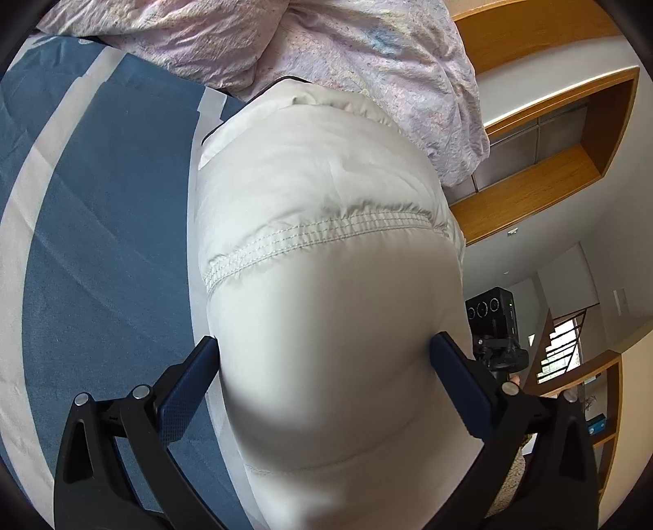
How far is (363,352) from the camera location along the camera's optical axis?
3.61 inches

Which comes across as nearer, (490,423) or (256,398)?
(490,423)

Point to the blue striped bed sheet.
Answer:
(101,212)

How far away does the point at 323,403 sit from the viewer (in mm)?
82

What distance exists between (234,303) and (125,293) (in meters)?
0.068

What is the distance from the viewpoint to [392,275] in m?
0.104

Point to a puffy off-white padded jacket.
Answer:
[327,228]

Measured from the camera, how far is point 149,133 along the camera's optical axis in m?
0.135

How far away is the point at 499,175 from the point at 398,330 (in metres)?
1.703

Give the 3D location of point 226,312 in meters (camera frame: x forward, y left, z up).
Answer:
(0.098, 0.041, -0.020)

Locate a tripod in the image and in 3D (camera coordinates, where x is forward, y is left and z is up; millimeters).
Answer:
[500, 358], at (229, -207, -111)

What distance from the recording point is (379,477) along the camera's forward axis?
0.257ft

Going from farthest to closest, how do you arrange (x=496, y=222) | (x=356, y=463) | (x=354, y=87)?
1. (x=496, y=222)
2. (x=354, y=87)
3. (x=356, y=463)

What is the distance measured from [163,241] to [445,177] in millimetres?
528

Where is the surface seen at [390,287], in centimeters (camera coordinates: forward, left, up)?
(10.3, -2.7, -1.0)

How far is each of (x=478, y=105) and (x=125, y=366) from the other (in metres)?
0.570

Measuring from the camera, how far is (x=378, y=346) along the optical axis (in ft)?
0.312

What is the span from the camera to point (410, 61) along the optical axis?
0.257 metres

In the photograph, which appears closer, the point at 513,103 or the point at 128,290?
the point at 128,290

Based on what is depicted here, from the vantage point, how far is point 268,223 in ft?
0.320
